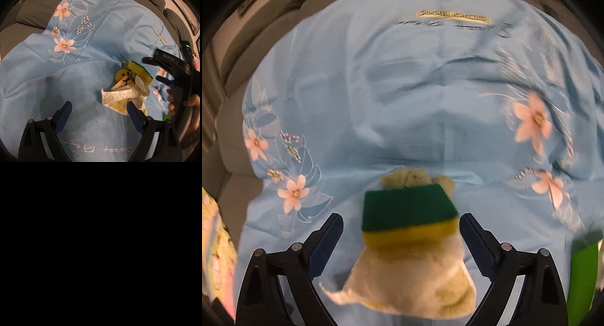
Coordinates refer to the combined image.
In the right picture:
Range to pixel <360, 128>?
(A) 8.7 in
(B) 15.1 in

(A)

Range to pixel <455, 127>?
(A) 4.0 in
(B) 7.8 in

(B)

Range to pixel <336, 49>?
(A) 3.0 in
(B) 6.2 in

(B)

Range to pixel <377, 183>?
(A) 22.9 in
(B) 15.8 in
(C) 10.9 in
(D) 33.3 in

(C)

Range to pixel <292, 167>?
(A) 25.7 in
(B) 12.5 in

(B)

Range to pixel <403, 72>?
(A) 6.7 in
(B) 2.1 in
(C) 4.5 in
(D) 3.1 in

(A)

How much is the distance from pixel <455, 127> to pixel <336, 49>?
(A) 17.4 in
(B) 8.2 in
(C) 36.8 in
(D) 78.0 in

(B)

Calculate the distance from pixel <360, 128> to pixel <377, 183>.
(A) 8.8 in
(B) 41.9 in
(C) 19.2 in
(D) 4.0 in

(D)

